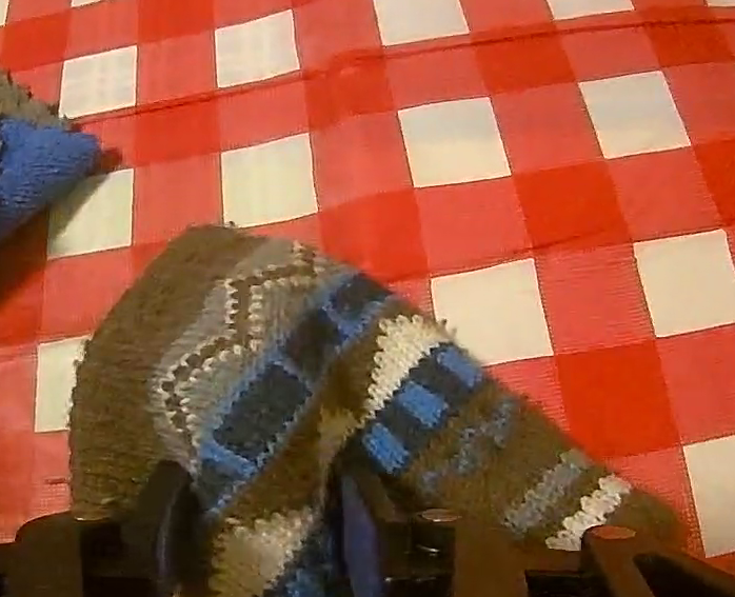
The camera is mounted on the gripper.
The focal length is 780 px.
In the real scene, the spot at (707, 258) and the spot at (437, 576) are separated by 14 cm, point to point.
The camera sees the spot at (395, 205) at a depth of 21 cm.
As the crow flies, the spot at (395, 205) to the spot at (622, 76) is 8 cm.
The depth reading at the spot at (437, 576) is 9 cm.
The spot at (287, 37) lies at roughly 24 cm from the camera.
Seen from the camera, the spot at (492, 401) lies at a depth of 14 cm.
